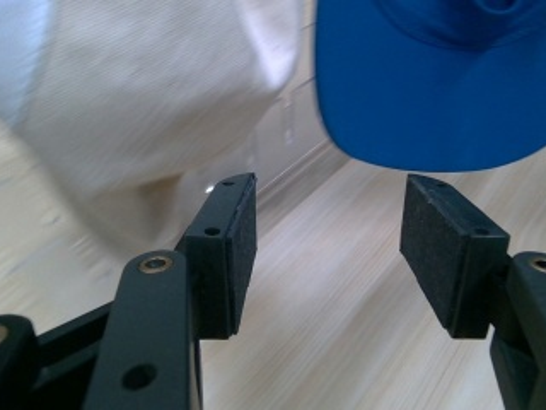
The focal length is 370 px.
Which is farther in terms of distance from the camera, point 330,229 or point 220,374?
point 330,229

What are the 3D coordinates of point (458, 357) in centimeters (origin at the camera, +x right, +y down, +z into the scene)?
(10.2, 8.4, 19.4)

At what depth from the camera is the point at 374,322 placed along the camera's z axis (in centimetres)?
21.3

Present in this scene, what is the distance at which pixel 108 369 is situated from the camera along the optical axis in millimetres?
52

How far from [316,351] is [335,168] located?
0.152 m

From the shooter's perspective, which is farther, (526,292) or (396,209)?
(396,209)

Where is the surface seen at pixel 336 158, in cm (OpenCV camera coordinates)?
(5.5, -4.0, 31.3)

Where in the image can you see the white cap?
(133, 103)

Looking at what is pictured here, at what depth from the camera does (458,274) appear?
74mm

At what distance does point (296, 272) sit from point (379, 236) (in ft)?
0.213

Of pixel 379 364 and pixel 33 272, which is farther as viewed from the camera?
pixel 33 272

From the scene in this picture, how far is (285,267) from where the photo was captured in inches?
9.61

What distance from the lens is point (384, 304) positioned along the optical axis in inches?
8.65

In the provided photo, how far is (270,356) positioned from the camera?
0.206m

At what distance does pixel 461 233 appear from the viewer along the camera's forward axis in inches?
2.79

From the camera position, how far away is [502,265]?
0.072m

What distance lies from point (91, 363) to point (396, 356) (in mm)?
174

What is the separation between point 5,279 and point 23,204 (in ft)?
0.229
